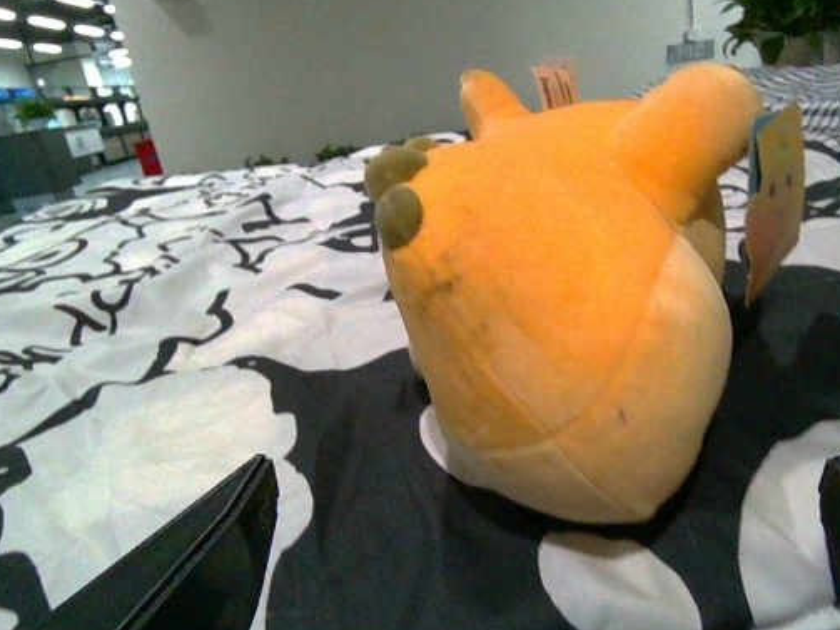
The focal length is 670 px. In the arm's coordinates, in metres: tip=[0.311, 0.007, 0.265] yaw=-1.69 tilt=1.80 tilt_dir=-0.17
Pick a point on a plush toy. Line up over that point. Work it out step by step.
Plush toy: pixel (553, 243)
Where the gripper would land: below the image
Error right in the image ≈ 0.013 m
Error up in the image ≈ 0.090 m
Image right, in the arm's axes = (cos(yaw), sin(yaw)) = (cos(-1.69), sin(-1.69)) = (-0.119, -0.993)
Image up, in the arm's axes = (-sin(yaw), cos(yaw)) = (0.993, -0.119)
Move = error right × image right + error up × image up = 0.013 × (-0.119, -0.993) + 0.090 × (0.993, -0.119) = (0.088, -0.024) m
Goal = tip + move = (0.311, 0.007) + (0.088, -0.024) = (0.399, -0.017) m
Distance to move = √(0.088² + (-0.024)²) = 0.091 m
Lined up before the move (within 0.02 m)? 0.091 ≥ 0.02, so no
